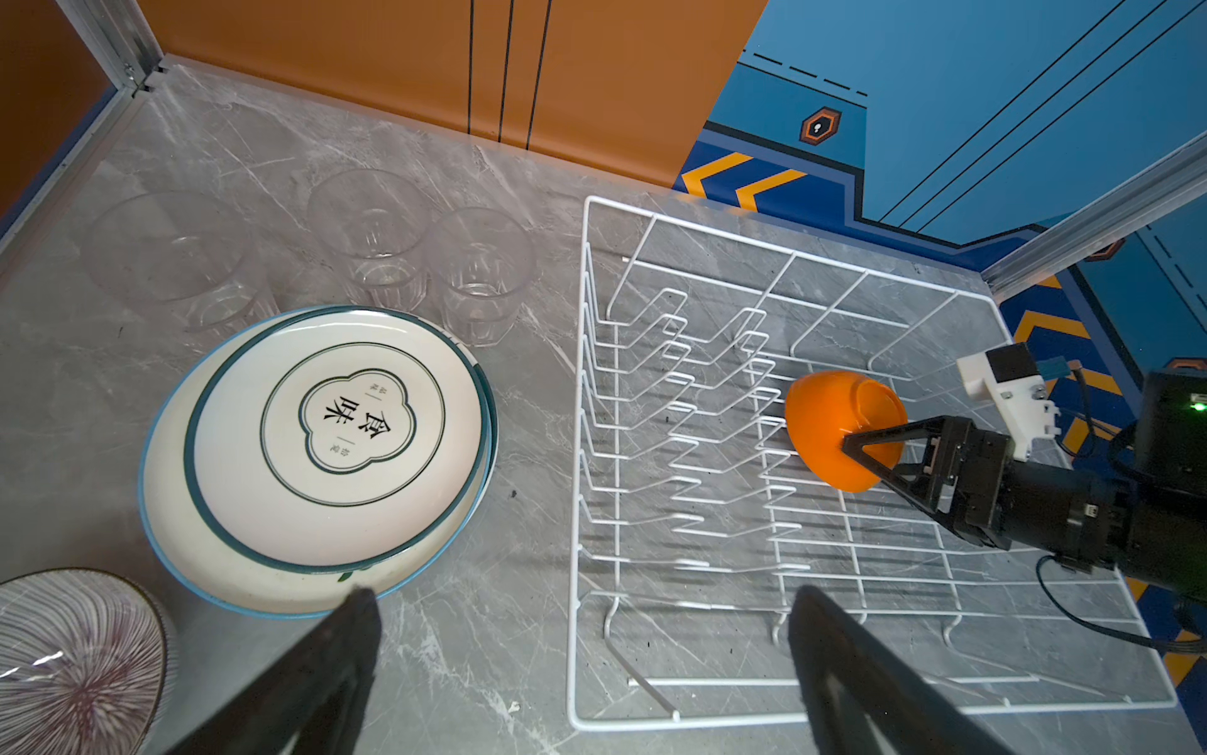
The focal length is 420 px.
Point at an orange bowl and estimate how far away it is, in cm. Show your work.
Location: (840, 402)
Edge pixels: (814, 473), (863, 375)
Apparent span = sqrt((863 - 814)**2 + (473 - 375)**2) = 110 px
Physical span ~ 9.6 cm
Distance = focal length * physical span / apparent span = 420 * 9.6 / 110 = 36.7 cm
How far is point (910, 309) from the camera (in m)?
0.594
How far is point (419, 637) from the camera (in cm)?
29.3
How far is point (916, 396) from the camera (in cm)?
52.5
